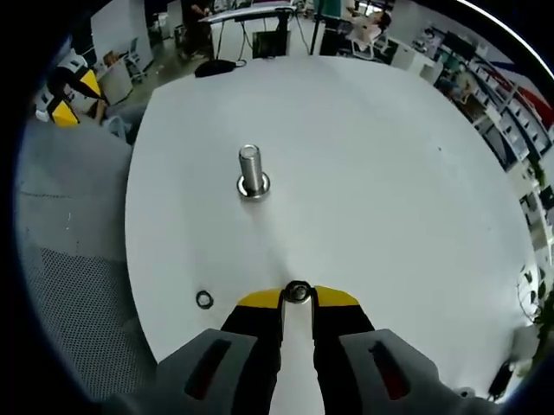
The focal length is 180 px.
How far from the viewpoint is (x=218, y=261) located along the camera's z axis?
169mm

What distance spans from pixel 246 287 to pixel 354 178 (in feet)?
0.60

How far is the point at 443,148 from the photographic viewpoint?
0.30 metres

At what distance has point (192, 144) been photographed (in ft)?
0.77

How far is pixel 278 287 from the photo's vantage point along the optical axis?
0.534 feet

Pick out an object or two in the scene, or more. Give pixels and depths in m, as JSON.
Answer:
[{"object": "threaded stud", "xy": [252, 170], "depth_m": 0.160}, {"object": "white table", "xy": [389, 199], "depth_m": 0.218}, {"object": "spare washer", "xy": [204, 299], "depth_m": 0.150}]

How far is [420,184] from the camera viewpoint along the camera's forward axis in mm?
238

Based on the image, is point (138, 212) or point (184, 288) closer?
point (184, 288)

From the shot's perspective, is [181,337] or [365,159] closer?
[181,337]

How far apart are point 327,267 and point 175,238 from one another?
6.62 inches

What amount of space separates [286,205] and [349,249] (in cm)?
8.3

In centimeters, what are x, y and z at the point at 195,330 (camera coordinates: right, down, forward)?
(-9.6, 12.4, 13.3)

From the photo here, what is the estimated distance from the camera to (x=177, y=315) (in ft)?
0.45

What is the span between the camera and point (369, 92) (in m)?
0.35

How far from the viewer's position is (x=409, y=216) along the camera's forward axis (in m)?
0.21

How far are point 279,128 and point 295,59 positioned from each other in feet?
1.21

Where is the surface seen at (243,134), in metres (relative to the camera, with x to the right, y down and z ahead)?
(-0.069, -0.106, 0.248)

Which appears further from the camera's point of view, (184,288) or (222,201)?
(222,201)
